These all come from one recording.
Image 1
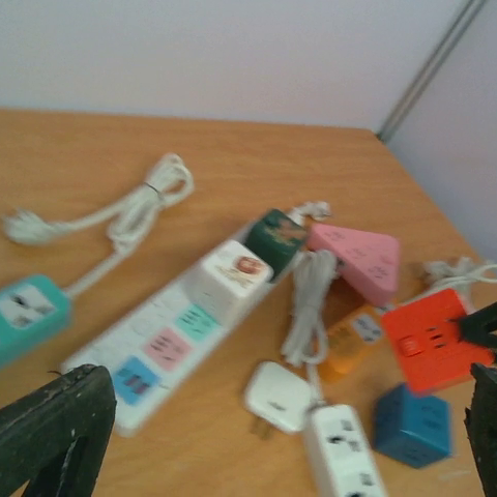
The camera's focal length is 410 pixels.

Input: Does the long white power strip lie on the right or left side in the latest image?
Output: left
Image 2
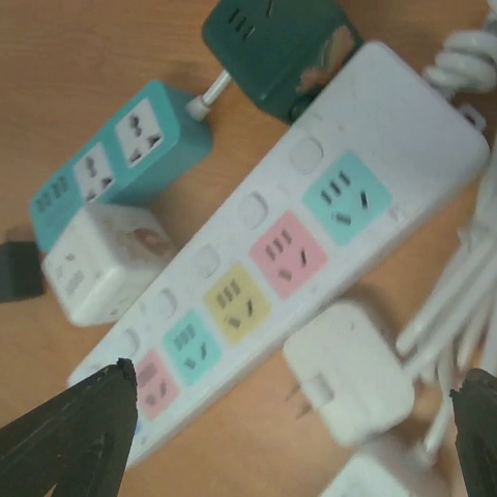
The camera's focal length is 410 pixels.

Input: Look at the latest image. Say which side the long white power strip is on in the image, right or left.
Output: right
